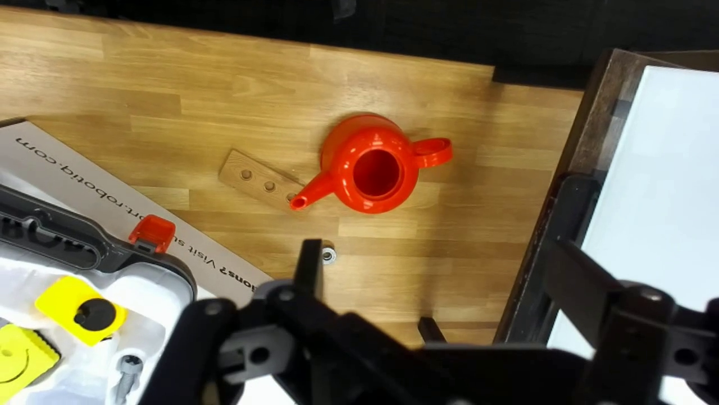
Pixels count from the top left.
the whiteboard seen at x=668, y=185 camera distance (cm): 32.5
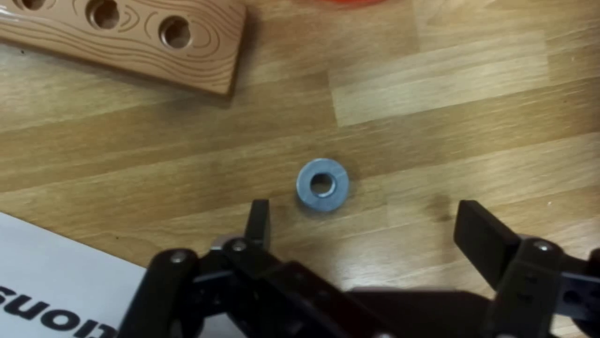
the spot at x=61, y=261 camera distance (cm): 14.1
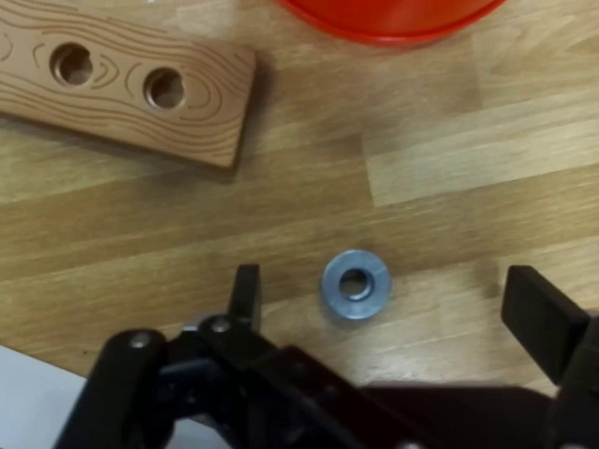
the tan oblong block seen at x=80, y=103 camera distance (cm): 14.5
